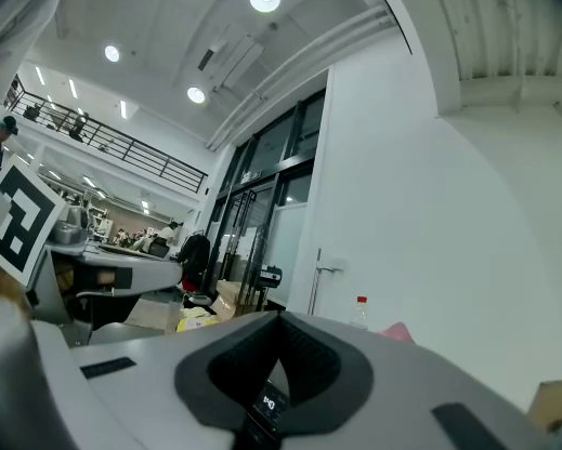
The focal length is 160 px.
The distance from the camera to the surface at (184, 257) is 284 cm.
Of the surface at (136, 206) and the surface at (285, 267), the camera is closer to the surface at (285, 267).
Comparing the surface at (264, 103) with the surface at (227, 299), the object at greater depth is the surface at (264, 103).
Of the surface at (422, 217) and the surface at (201, 162), nearest the camera position is the surface at (422, 217).
